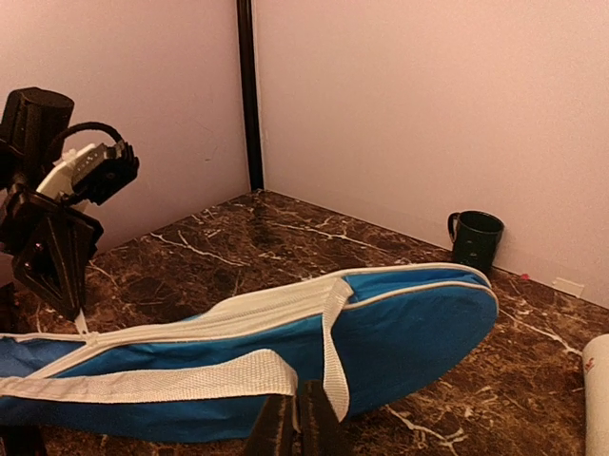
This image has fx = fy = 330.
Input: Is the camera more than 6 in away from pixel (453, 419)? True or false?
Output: true
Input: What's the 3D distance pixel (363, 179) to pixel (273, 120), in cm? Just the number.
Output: 31.2
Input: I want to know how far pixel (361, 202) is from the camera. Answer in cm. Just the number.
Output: 74.6
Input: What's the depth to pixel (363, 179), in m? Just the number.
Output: 0.718
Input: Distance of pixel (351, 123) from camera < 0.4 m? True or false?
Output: false
